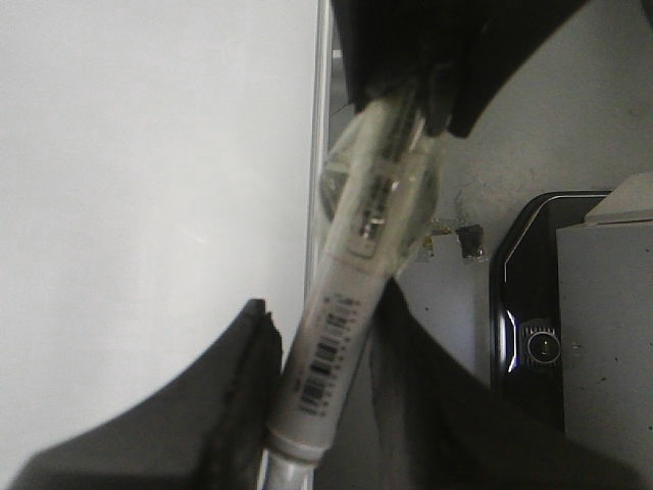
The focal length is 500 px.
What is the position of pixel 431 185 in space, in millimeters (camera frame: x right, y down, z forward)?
(24, -9, 115)

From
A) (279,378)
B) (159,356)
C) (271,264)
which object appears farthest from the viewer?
(271,264)

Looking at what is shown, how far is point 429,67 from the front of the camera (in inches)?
3.95

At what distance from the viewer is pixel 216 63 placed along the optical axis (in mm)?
350

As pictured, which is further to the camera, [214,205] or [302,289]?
[302,289]

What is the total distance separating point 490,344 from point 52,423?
0.89 metres

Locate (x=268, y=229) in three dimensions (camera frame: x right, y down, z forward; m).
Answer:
(-0.043, 0.005, 0.371)

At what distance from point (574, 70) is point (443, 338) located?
62.1cm

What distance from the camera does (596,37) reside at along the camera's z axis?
1058mm

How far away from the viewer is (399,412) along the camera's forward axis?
0.303ft

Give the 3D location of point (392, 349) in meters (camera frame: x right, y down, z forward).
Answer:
(0.013, 0.026, 0.101)

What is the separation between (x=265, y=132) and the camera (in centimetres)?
37.6

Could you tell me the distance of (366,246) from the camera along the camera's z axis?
0.10 metres

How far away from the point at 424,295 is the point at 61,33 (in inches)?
34.71

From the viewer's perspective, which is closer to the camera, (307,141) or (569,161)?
(307,141)

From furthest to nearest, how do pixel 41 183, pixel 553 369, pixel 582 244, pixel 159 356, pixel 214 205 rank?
pixel 553 369, pixel 582 244, pixel 214 205, pixel 159 356, pixel 41 183

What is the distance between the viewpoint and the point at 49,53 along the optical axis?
0.27 meters

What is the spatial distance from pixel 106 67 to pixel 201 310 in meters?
0.16

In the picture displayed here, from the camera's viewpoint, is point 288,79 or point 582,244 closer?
point 288,79

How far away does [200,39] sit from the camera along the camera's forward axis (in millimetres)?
343

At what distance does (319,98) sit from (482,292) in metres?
0.73

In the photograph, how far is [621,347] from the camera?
2.069 feet

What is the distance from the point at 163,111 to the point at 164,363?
0.16 metres
